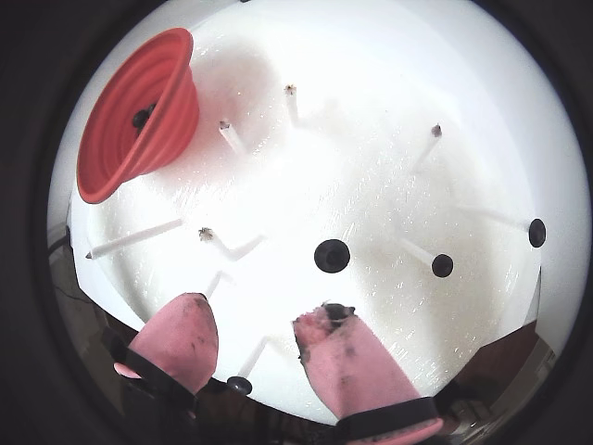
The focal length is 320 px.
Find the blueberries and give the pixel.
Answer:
[333,256]

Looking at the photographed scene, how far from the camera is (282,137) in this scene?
16.0 cm
